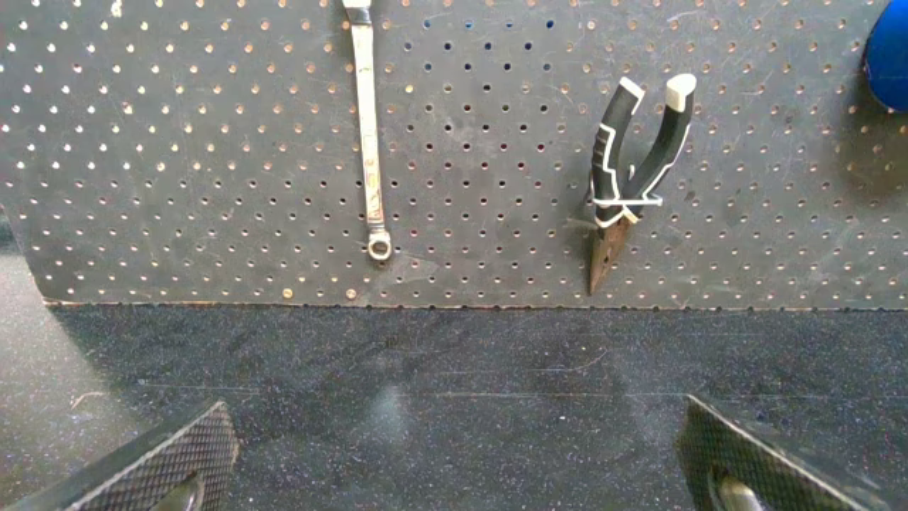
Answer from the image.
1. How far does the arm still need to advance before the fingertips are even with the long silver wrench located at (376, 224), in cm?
~24.6cm.
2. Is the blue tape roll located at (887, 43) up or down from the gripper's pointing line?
Up.
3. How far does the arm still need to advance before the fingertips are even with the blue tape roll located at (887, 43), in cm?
~25.3cm.
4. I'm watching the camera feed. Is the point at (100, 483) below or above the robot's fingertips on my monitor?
Below.
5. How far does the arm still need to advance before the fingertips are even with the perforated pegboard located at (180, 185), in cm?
~24.5cm.
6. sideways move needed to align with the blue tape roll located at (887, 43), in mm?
Right 252mm.
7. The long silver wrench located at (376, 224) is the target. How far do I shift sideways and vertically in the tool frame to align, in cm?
Left 6.7cm / down 5.9cm.
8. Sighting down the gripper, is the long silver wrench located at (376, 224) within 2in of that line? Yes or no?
No.
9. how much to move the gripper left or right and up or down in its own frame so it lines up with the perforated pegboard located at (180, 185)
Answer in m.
Left 0.213m / down 0.030m.
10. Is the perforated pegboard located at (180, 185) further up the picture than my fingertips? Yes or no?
Yes.
